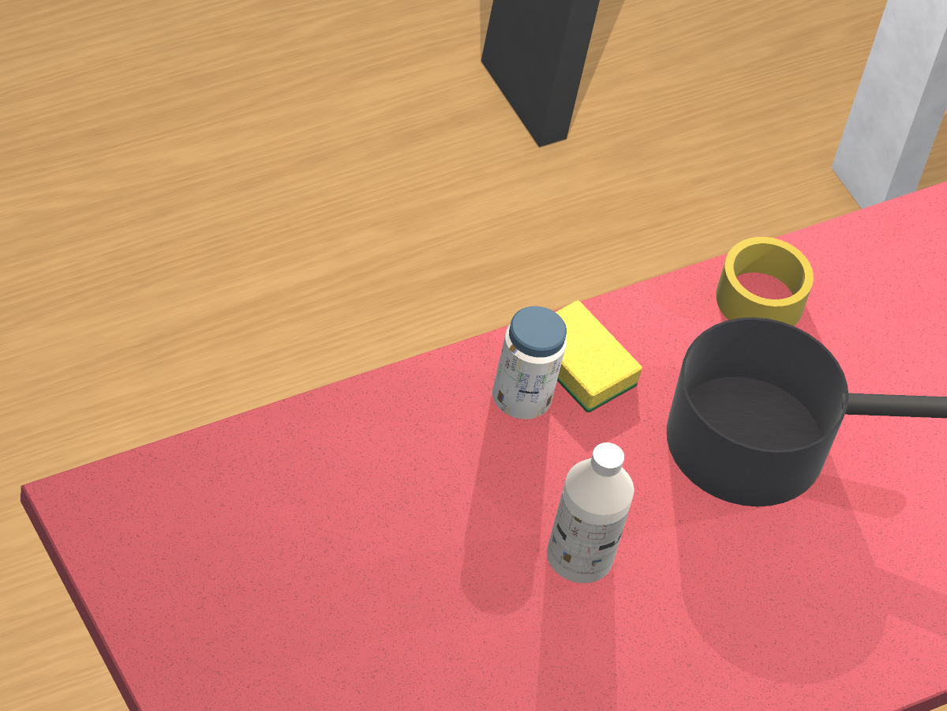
1. Give me the depth of the bottle at <591, 516>.
Around 3.13 meters.
2. distance from camera to the jar at <529, 363>?
Around 3.25 meters.
3. Is the sponge at <593, 360> more than 2 meters from where the picture was taken? Return a boolean.
True
4. The pot at <766, 411> is how far from the camera?
Around 3.37 meters.
5. Which lies at a shorter distance from the camera: the surface at <694, 407> or the surface at <320, 185>?
The surface at <694, 407>.
6. How far off is the surface at <791, 414> from whoever took this picture?
Around 3.37 meters.
7. The surface at <757, 231> closer than 9.2 meters to the lens? Return a boolean.
True
8. Check whether the distance from the camera to the surface at <464, 328> is below 2.1 meters. Return a boolean.
False
